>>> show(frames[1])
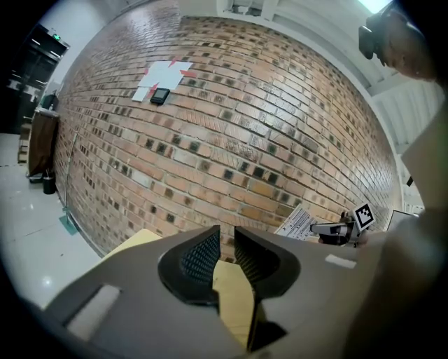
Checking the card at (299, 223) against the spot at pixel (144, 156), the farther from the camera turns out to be the spot at pixel (144, 156).
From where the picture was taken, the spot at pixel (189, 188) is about 45.6 cm away.
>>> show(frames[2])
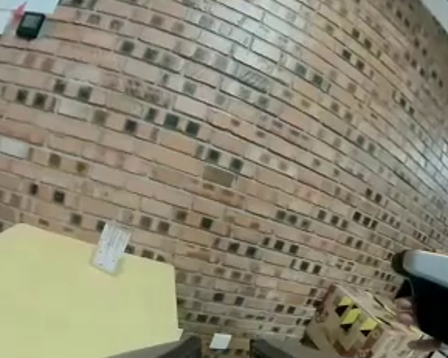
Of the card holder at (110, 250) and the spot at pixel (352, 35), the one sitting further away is the spot at pixel (352, 35).
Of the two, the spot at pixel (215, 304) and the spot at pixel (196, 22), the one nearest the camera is the spot at pixel (196, 22).
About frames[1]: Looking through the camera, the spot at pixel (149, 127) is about 43.1 cm away.
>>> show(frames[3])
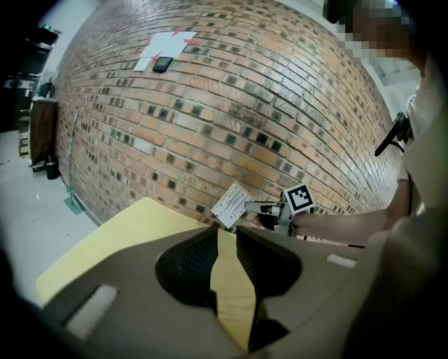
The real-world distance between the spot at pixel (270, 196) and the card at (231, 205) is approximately 24.9 cm.
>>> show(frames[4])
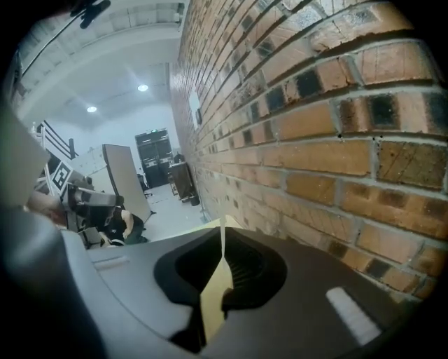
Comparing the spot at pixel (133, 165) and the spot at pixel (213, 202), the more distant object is the spot at pixel (133, 165).
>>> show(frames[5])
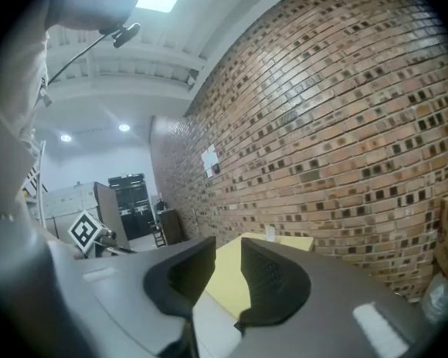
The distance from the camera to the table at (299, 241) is 59.5 cm.
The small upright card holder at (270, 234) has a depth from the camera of 65.5 cm.
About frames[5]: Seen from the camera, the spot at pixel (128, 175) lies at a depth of 471.5 cm.
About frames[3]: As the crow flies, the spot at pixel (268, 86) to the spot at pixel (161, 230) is 77.7 cm.
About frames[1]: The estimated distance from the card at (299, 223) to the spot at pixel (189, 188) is 44.2 cm.
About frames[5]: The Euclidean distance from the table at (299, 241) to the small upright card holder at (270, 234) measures 19.0 cm.
